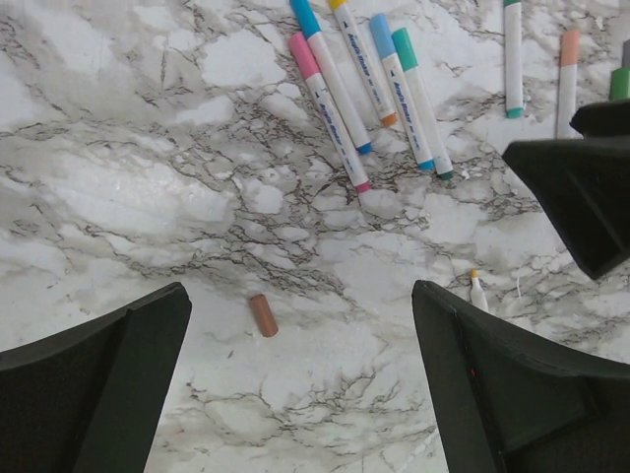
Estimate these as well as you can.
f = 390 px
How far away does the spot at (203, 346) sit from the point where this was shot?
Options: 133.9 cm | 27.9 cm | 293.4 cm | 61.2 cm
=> 27.9 cm
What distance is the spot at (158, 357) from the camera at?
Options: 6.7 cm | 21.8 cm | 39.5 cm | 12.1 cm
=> 12.1 cm
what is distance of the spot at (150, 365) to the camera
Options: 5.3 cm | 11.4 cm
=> 11.4 cm
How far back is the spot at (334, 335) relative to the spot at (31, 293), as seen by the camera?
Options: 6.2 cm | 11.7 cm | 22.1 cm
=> 6.2 cm
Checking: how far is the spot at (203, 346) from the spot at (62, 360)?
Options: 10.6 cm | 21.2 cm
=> 21.2 cm
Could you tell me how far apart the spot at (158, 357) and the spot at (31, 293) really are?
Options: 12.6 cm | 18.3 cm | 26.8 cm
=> 18.3 cm
